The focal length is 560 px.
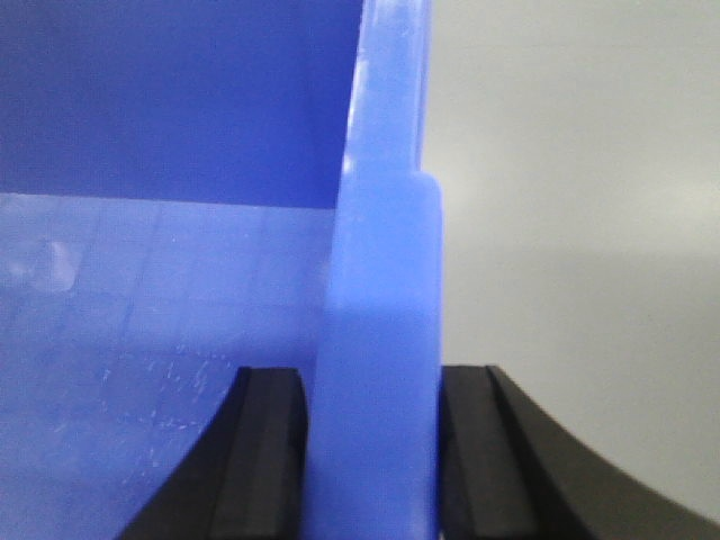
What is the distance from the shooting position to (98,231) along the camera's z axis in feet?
1.062

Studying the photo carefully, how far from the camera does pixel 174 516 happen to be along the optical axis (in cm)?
7.4

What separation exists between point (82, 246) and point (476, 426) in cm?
29.0

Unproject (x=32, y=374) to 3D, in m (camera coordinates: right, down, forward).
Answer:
(-0.170, 0.063, 0.288)

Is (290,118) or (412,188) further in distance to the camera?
(290,118)

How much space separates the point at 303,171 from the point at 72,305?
14.9cm

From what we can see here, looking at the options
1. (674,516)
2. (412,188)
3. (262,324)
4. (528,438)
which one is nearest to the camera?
(674,516)

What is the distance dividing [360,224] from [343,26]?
0.126 m

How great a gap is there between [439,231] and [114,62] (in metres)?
0.190

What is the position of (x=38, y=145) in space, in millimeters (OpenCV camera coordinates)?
(-172, -58, 299)

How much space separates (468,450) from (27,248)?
32.2cm

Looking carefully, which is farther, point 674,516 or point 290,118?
point 290,118

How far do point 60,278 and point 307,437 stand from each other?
26.3 centimetres

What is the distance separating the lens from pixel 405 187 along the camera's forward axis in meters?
0.116

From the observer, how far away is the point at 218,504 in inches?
3.02

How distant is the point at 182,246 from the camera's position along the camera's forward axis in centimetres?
31.4

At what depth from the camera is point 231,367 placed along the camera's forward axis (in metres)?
0.275

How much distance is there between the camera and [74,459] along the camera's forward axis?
0.262 m

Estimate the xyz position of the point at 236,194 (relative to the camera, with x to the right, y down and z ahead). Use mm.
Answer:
(-71, -34, 320)

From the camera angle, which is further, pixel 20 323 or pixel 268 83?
pixel 20 323

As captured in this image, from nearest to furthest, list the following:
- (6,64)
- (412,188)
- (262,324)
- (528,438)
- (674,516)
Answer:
(674,516), (528,438), (412,188), (6,64), (262,324)

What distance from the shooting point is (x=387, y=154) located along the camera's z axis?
4.68 inches

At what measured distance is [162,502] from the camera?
77 mm
